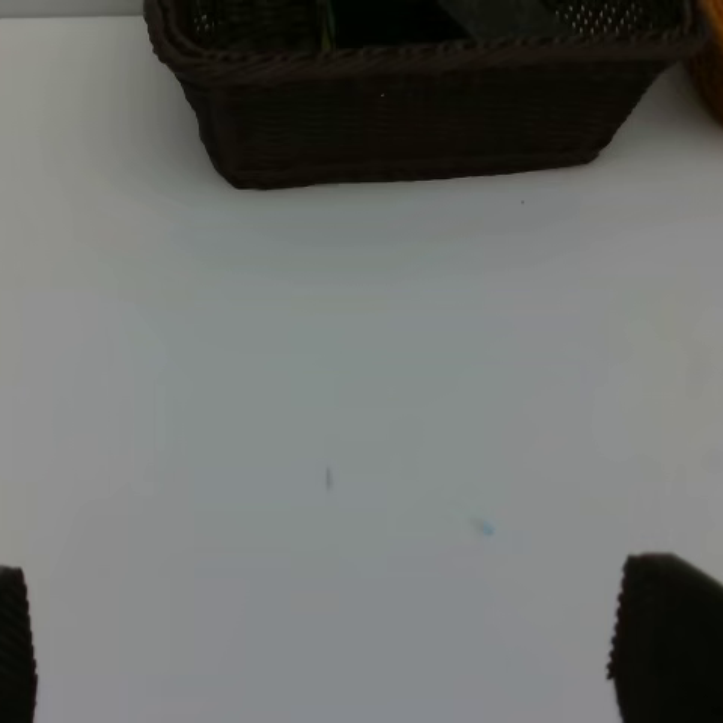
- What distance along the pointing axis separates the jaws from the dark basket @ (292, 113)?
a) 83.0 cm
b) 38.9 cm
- b)
